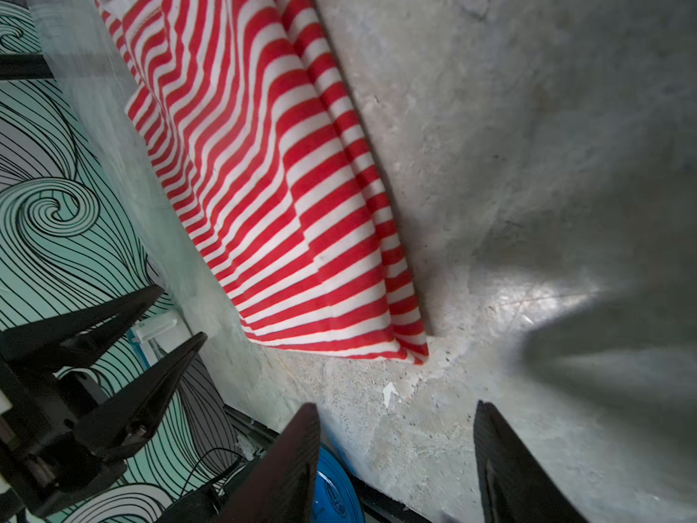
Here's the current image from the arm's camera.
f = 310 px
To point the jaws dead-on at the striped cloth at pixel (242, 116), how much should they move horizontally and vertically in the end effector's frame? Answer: Left: 0.062 m, up: 0.073 m
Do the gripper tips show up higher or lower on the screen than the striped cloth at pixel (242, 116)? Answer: Lower
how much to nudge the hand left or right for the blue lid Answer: Left: 0.043 m
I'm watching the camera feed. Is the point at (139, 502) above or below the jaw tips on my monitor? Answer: Below
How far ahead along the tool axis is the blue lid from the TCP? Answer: Around 0.067 m
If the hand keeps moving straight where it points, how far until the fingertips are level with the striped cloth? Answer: Around 0.079 m
